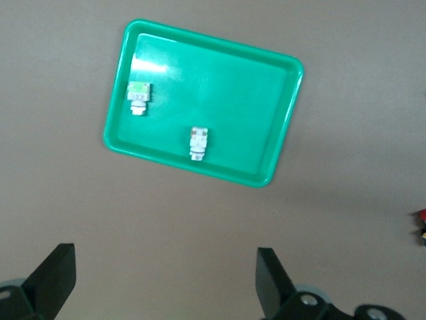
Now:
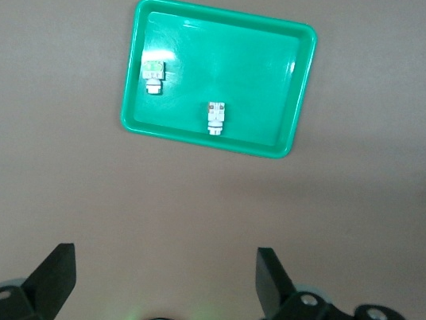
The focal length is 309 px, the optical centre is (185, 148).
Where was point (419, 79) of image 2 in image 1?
[403, 118]
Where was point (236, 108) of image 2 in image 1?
[220, 134]
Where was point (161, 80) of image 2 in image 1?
[147, 102]
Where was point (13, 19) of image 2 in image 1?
[3, 31]
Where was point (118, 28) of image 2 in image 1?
[107, 47]
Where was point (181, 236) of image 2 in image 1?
[158, 257]
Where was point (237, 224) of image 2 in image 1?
[214, 249]
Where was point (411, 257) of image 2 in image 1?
[387, 294]
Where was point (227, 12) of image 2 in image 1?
[216, 39]
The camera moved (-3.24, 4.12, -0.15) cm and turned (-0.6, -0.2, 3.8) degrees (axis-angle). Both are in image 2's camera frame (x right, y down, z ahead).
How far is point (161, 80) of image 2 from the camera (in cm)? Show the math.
Match in image 1: (147, 102)
Lens distortion: small
Corrected for the turn = (147, 102) rotated by (0.6, 0.2, -3.8) degrees = (145, 101)
Parallax in y = 101 − 80 = 21 px
Pixels from centre = 101 − 148 = -47 px
Depth = (focal length × move down − pixels from centre × move ahead) ÷ parallax = (309 × 4.12 − (-47) × (-0.15)) ÷ 21 = (1273.08 − 7.05) ÷ 21 = 1266.03 ÷ 21 = 60.3 cm
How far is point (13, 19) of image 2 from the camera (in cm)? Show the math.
Match in image 1: (3, 31)
Lens distortion: small
Corrected for the turn = (3, 31) rotated by (0.6, 0.2, -3.8) degrees = (-4, 40)
Parallax in y = 40 − 19 = 21 px
Pixels from centre = 40 − 148 = -108 px
Depth = (focal length × move down − pixels from centre × move ahead) ÷ parallax = (309 × 4.12 − (-108) × (-0.15)) ÷ 21 = (1273.08 − 16.2) ÷ 21 = 1256.88 ÷ 21 = 59.9 cm
